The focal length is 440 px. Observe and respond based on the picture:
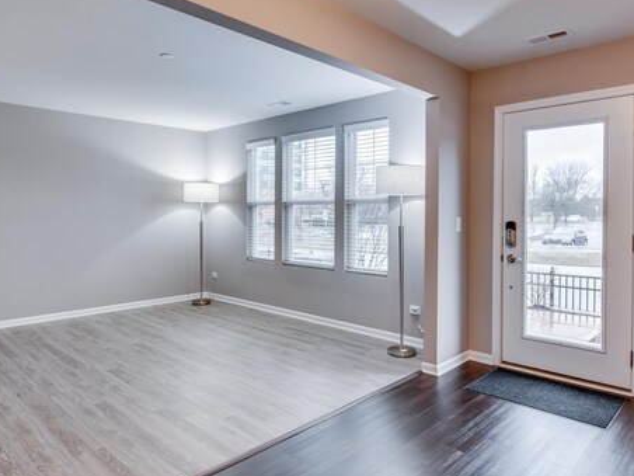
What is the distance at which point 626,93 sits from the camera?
2.96 m

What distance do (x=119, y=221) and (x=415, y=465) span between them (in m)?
5.16

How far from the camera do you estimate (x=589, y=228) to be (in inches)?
125

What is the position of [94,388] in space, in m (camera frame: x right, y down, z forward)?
(-1.67, 1.13, 3.49)

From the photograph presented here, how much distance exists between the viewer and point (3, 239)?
531cm

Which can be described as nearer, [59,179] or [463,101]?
[463,101]

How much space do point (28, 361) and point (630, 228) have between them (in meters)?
5.02

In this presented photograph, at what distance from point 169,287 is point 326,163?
3127 millimetres

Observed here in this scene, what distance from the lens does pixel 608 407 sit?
292 centimetres

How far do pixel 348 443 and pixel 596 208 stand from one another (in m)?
2.41

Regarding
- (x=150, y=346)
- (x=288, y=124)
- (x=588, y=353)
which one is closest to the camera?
(x=588, y=353)

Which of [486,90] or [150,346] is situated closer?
[486,90]

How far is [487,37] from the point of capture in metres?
3.01

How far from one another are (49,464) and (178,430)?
2.17 ft

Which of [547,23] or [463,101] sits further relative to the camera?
[463,101]

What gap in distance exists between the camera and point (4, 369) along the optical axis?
3.91m

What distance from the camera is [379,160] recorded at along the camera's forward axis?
185 inches

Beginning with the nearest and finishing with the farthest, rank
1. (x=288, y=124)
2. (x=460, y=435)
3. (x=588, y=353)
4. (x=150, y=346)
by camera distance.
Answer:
1. (x=460, y=435)
2. (x=588, y=353)
3. (x=150, y=346)
4. (x=288, y=124)

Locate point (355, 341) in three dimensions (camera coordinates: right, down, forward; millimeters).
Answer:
(409, 1065, 4592)

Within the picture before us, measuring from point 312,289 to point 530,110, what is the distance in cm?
311

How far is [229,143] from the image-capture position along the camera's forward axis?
6.56m

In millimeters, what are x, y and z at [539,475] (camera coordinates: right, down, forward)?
(1134, 1202, 2230)

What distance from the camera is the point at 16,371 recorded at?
3872 mm
